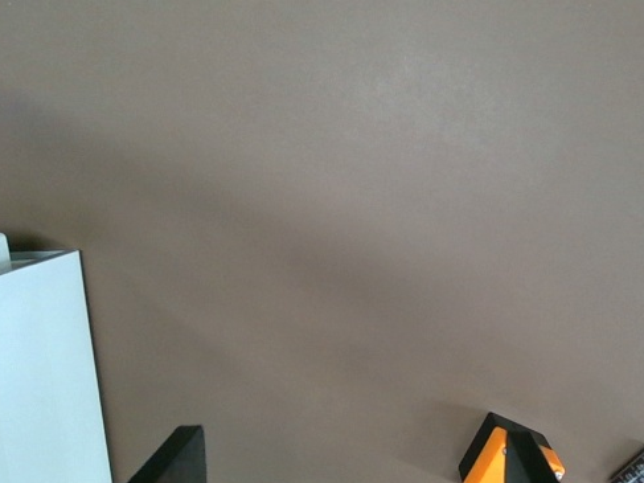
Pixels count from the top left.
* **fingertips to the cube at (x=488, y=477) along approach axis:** 12.5 inches
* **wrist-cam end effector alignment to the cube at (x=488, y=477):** 4.2 inches to the right / 7.7 inches down
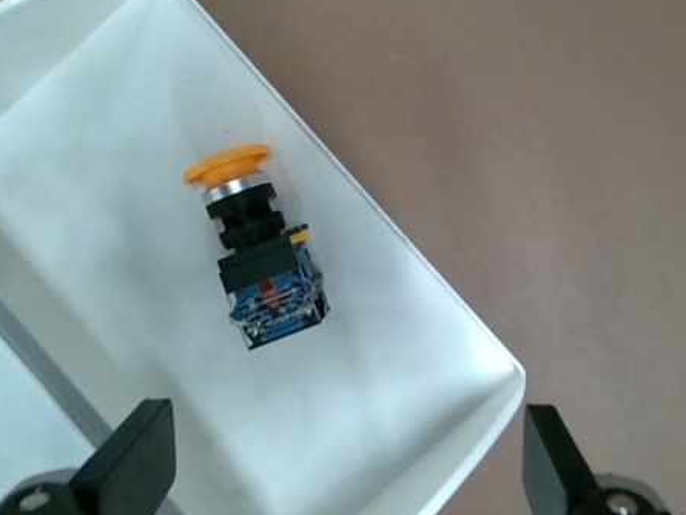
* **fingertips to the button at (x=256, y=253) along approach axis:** 3.4 inches
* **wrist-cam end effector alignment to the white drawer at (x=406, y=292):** 0.7 inches to the right / 0.3 inches up
